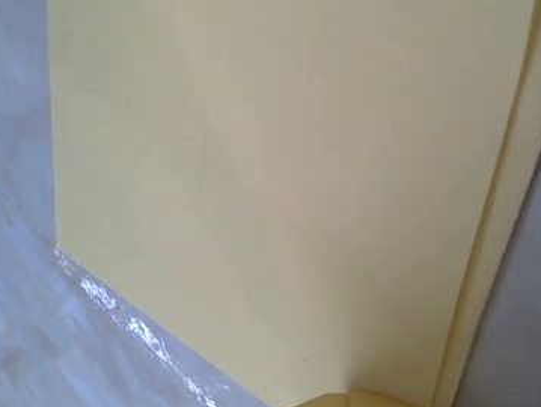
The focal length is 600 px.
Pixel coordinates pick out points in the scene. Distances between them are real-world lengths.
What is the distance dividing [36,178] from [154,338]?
0.04 meters

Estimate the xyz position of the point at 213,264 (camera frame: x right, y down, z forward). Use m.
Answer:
(-0.009, 0.010, 0.103)

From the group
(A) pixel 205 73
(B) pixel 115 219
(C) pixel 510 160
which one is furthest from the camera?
(B) pixel 115 219

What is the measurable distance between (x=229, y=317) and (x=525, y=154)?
60 millimetres

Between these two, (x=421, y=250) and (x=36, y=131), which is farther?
(x=36, y=131)

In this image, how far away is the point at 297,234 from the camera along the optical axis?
0.09 m

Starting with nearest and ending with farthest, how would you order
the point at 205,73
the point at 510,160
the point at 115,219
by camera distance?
1. the point at 510,160
2. the point at 205,73
3. the point at 115,219

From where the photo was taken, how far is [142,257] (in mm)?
117

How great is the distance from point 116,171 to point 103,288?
0.03 metres

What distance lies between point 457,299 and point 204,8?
5.4cm

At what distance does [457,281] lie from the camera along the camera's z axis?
2.78 inches

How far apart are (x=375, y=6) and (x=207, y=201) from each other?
0.04 metres

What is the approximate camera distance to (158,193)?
107 mm

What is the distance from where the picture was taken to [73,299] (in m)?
0.14

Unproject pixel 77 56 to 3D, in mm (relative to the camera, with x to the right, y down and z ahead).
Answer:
(-35, -27, 112)

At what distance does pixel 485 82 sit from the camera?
61 millimetres

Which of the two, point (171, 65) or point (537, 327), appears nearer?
point (537, 327)

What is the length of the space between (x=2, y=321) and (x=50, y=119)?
76 millimetres

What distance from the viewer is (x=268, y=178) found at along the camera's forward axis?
88 millimetres

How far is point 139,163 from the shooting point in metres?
0.11

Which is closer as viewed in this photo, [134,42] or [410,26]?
[410,26]

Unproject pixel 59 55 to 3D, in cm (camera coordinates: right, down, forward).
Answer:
(-3.9, -2.8, 11.7)

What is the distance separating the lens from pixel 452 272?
0.232 ft
